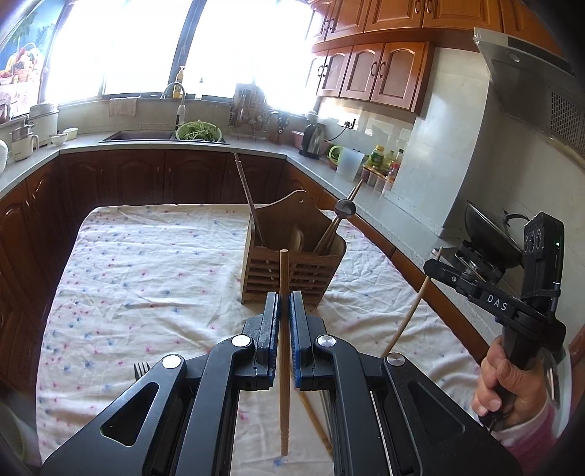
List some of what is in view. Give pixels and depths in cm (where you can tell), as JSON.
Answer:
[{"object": "wooden utensil holder", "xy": [293, 264]}, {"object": "wok", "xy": [486, 234]}, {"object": "cloth-covered table", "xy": [146, 264], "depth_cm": 37.2}, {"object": "kettle", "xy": [313, 141], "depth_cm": 138.1}, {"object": "sink", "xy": [139, 136]}]

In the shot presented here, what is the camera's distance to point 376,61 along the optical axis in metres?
0.889

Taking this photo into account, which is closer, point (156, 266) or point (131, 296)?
point (131, 296)

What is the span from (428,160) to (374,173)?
0.350 meters

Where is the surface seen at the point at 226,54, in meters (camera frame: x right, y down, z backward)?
(-0.449, -1.533, -1.350)

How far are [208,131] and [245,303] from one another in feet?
4.285

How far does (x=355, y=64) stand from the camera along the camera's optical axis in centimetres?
104.4

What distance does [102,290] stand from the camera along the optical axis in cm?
28.7

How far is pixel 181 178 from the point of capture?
45.58 inches

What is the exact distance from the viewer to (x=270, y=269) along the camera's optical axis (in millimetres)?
335

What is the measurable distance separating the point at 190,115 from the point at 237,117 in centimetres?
36.7

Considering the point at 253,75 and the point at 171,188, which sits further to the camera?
the point at 253,75

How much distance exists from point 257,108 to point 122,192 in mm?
1065

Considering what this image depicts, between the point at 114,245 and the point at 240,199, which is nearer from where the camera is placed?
the point at 114,245

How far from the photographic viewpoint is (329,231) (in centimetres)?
37.0

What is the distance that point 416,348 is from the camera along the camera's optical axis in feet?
1.134

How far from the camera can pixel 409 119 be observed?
0.983m

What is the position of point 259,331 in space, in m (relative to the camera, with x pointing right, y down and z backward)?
(-0.009, 0.036, -0.083)
